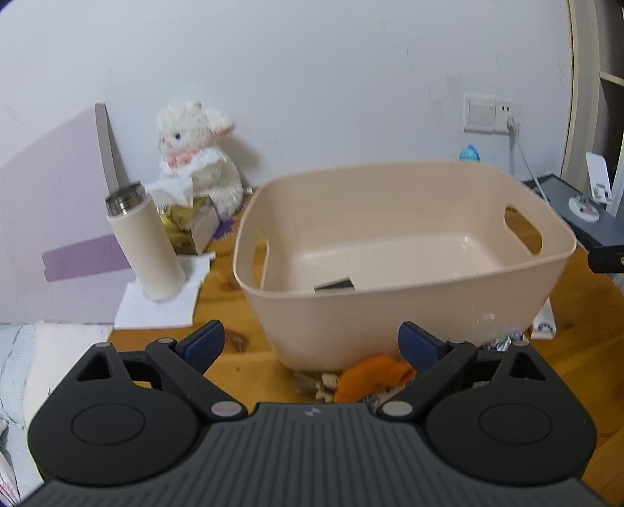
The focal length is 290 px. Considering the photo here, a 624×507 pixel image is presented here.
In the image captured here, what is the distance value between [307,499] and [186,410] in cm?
3.5

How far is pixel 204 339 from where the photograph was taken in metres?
0.12

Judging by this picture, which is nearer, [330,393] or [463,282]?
[463,282]

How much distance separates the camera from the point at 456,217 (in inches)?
14.59

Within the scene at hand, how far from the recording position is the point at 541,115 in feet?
1.72

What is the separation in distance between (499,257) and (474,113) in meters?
0.41

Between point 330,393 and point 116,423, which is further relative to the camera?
point 330,393

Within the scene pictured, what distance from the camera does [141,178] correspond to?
58.0cm

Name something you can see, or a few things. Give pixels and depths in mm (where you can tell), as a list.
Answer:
- small black block [335,283]
- white plush lamb [194,155]: 458 mm
- beige bin [405,307]: 186 mm
- cream flask [146,242]: 310 mm
- tabletop [218,300]: 352 mm

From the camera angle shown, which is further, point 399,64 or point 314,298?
point 399,64

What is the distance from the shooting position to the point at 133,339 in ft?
1.01

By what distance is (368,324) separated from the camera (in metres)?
0.20

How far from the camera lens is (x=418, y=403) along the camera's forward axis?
0.06m

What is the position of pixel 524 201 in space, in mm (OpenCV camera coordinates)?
(235, -58, 259)

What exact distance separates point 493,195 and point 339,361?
0.910 ft

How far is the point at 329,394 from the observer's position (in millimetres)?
228

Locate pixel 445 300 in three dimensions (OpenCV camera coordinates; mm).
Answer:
(91, 33, 185)

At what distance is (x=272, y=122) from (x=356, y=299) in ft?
1.58
